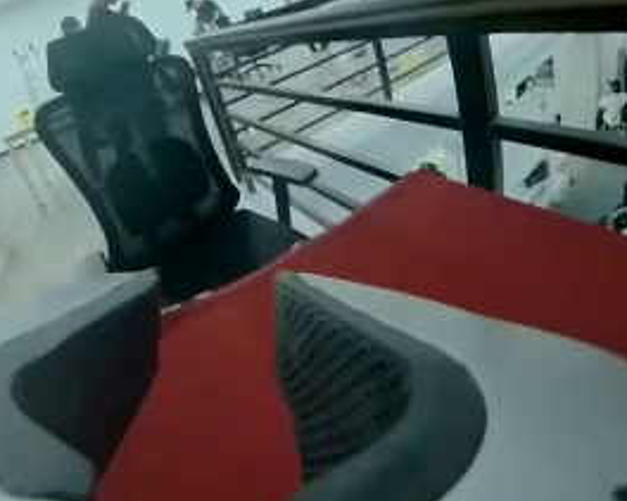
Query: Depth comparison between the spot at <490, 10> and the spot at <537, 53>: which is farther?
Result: The spot at <537, 53>
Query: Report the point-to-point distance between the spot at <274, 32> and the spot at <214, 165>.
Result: About 49.8 cm
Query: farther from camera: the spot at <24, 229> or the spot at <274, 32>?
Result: The spot at <24, 229>
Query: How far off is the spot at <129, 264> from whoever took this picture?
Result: About 105.3 cm
